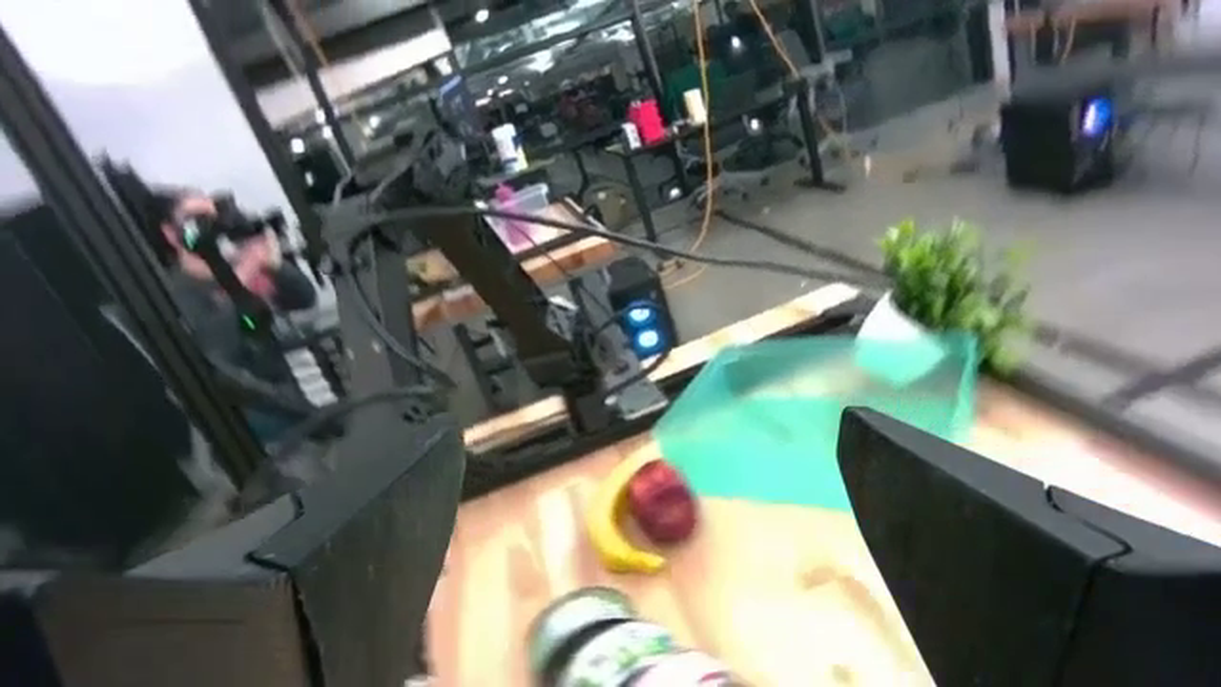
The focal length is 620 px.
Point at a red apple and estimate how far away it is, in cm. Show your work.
Location: (659, 493)
Endpoints: (639, 470), (684, 537)
Span in pixels = √((684 - 639)² + (537 - 470)²) = 81 px
True span ≈ 6.7 cm
Distance = focal length × true span / span in pixels = 620 × 6.7 / 81 = 51.3 cm
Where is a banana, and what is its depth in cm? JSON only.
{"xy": [624, 560], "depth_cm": 50.9}
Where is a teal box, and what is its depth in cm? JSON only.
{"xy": [748, 401], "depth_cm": 69.7}
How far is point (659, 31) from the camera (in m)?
4.161
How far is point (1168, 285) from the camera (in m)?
2.094
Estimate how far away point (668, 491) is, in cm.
52.1
